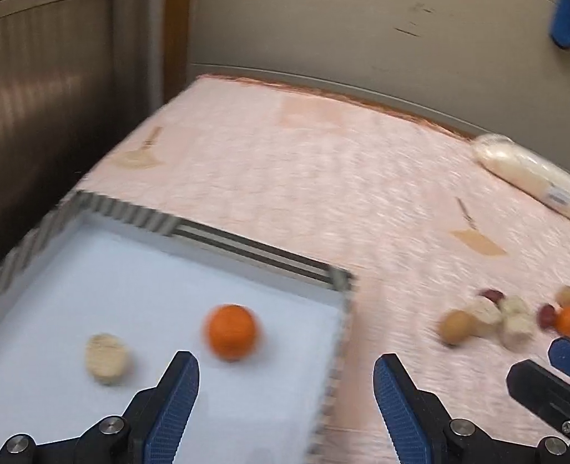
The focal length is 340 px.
Point column 419, row 383 and point column 472, row 155: distance in inches? A rough figure will do.
Answer:
Approximately 18 inches.
What's the distance between point column 364, row 206 and point column 565, row 206 in inches? A rough figure will do.
Answer:
Roughly 16 inches in a straight line.
Next: point column 472, row 155 or point column 409, row 163, which is closer to the camera?
Answer:
Going with point column 409, row 163.
Of point column 307, row 404 and point column 383, row 292, which lies nearer to the camera?
Answer:
Point column 307, row 404 is nearer.
What's the distance to point column 419, row 383 from the camera position in inches? A rough figure will do.
Answer:
I'd estimate 8 inches.
